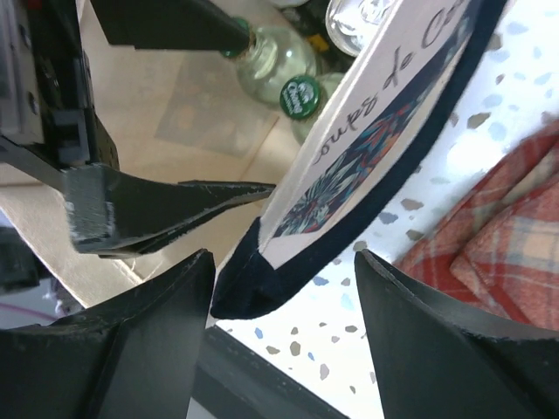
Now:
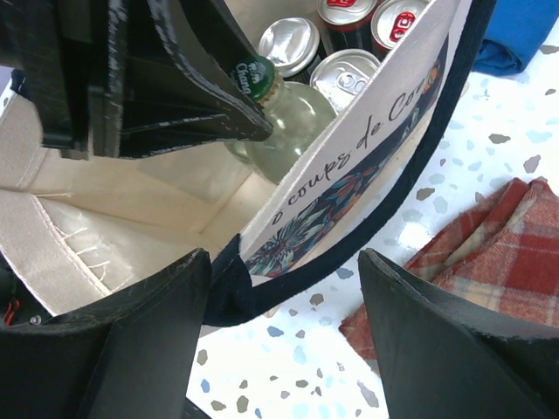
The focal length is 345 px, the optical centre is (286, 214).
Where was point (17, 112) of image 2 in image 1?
hidden
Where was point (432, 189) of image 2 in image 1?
[487, 114]
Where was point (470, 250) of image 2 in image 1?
[534, 184]
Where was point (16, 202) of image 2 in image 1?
[38, 198]
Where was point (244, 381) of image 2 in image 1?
[295, 328]
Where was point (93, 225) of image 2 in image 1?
hidden
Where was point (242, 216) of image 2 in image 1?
[274, 166]
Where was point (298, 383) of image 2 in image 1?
[347, 329]
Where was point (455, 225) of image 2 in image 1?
[516, 156]
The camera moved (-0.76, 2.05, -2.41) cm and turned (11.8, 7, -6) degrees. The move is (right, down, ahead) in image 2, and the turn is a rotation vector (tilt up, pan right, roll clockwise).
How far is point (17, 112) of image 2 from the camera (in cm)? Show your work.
Same point in image 1: hidden, so can't triangulate
Estimated depth ≈ 20.8 cm
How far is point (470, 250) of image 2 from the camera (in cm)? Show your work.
Same point in image 1: (534, 184)
Lens distortion: small
With the camera's turn undone = (534, 184) rotated by (-11.8, -7, 6) degrees = (475, 277)
Shift in y = 277 - 250 = 27 px
Pixels from centre = 277 - 214 = 63 px
Depth = (focal length · move down - pixels from centre · move ahead) / shift = (345 · 2.05 - 63 · (-2.41)) / 27 = (707.25 - (-151.83)) / 27 = 859.08 / 27 = 31.8 cm
